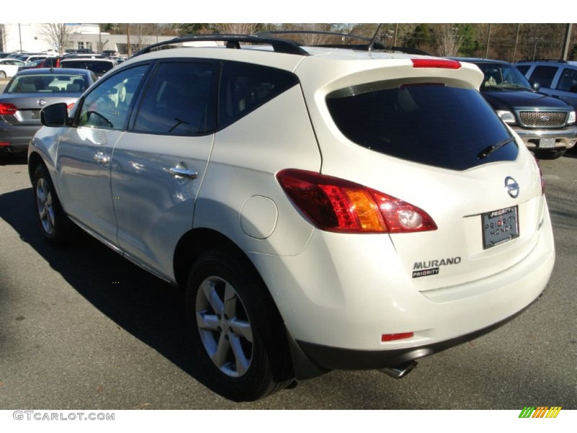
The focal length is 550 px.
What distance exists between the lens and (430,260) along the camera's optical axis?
238cm

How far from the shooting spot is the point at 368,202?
2.34 metres

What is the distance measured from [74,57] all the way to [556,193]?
19.1m

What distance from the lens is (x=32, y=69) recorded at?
1069cm

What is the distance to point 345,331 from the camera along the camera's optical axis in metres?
2.35

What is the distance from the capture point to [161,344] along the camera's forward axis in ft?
11.6

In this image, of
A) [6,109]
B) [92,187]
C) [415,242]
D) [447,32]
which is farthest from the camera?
[447,32]

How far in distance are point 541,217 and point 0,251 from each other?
4.66m

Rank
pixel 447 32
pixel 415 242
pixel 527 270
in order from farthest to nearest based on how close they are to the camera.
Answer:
1. pixel 447 32
2. pixel 527 270
3. pixel 415 242

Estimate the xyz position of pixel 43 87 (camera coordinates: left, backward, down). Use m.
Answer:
(4.37, -9.85, -2.29)

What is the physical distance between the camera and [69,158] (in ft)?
14.6

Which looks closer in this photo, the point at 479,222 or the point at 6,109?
the point at 479,222

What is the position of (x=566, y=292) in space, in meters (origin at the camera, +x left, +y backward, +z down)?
(-2.16, -4.31, 0.59)

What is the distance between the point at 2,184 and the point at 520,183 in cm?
745

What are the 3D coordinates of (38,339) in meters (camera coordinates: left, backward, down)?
(1.62, -3.58, 0.79)

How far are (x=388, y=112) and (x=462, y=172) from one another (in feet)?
1.45

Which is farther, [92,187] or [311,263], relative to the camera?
[92,187]

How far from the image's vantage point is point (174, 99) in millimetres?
3391

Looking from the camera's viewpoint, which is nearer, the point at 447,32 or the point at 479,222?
the point at 479,222

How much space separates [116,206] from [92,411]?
1.40 metres

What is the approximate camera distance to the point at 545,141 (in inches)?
374

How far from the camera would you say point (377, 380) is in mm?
3137

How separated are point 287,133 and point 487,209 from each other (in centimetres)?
99
